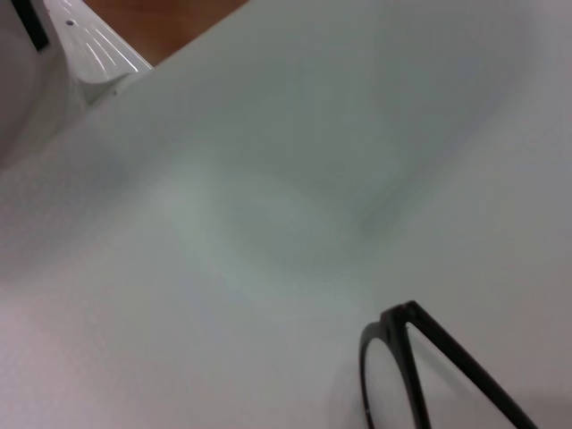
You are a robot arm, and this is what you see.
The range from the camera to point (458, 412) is 0.216 m.
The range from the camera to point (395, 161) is 0.234 m.
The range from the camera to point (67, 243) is 0.204 m.
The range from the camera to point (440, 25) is 0.254 m.
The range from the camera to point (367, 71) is 0.242 m.
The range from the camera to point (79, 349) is 0.198 m.
